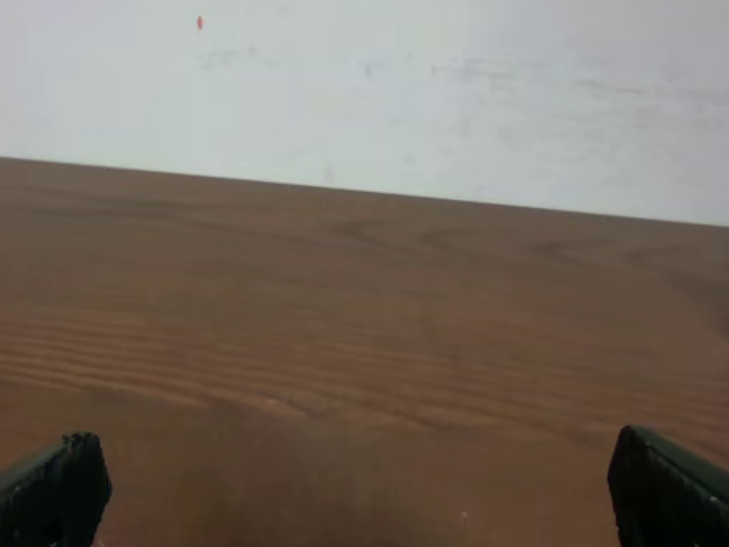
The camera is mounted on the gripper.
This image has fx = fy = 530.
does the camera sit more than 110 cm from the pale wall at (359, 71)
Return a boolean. False
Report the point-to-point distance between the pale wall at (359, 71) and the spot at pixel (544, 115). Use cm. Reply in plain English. It comes to 20.1 cm.
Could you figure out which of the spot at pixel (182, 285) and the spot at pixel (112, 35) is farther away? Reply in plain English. The spot at pixel (112, 35) is farther.
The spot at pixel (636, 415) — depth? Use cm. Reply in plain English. 35.2 cm from the camera.
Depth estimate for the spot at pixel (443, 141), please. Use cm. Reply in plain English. 58.9 cm.
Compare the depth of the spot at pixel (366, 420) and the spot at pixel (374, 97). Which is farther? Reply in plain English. The spot at pixel (374, 97) is farther.
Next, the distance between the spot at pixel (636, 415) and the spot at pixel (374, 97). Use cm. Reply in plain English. Looks like 39.2 cm.
